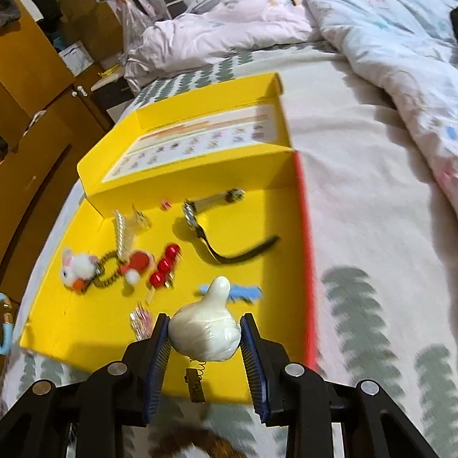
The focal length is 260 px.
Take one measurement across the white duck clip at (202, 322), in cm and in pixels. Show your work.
Physical size: about 2.9 cm
Edges: (168, 330), (233, 316)
Size in pixels = sqrt((233 - 168)^2 + (330 - 316)^2) = 66 px
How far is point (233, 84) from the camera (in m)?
0.426
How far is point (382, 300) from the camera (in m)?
0.190
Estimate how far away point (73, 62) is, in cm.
117.4
